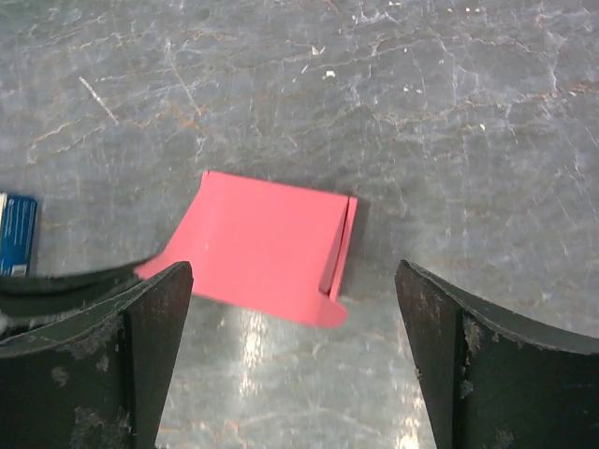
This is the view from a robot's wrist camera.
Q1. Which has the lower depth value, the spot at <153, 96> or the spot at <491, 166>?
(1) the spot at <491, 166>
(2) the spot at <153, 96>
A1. 1

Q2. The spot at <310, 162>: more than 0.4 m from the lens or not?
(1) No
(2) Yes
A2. 1

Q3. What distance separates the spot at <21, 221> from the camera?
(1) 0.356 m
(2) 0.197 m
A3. 1

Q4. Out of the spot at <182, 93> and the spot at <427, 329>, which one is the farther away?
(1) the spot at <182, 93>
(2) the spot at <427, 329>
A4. 1

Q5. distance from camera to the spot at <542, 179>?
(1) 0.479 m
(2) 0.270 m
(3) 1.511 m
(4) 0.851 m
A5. 2

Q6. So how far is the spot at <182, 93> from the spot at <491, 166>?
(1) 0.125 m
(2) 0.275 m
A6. 2

